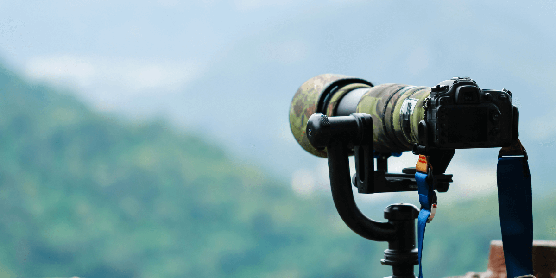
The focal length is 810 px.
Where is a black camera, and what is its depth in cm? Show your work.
Pixel: (467, 117)
Edges: (419, 123), (518, 114)
Apparent size = √((518 - 419)² + (123 - 114)²) = 99 px
Physical size ≈ 12.3 cm
Distance = focal length · physical size / apparent size = 810 · 12.3 / 99 = 100.6 cm
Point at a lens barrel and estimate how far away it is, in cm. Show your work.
Pixel: (361, 98)
Edges: (292, 102), (424, 115)
Apparent size = √((424 - 292)² + (115 - 102)²) = 133 px
Physical size ≈ 19.5 cm
Distance = focal length · physical size / apparent size = 810 · 19.5 / 133 = 118.8 cm
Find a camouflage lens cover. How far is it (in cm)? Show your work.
Pixel: (312, 102)
Edges: (294, 136), (341, 74)
Apparent size = √((341 - 294)² + (136 - 74)²) = 78 px
Physical size ≈ 12.9 cm
Distance = focal length · physical size / apparent size = 810 · 12.9 / 78 = 134.0 cm
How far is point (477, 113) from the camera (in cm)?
99.7
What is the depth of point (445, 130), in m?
0.991
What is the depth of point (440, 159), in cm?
107.3
